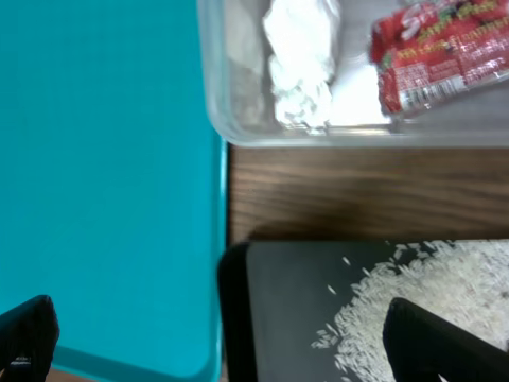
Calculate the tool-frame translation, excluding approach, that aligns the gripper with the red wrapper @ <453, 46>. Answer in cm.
right 13.1 centimetres, up 6.5 centimetres
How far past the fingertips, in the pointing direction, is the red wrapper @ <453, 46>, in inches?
~5.4 inches
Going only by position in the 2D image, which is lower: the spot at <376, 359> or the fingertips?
the spot at <376, 359>
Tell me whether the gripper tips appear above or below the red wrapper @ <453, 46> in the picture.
below
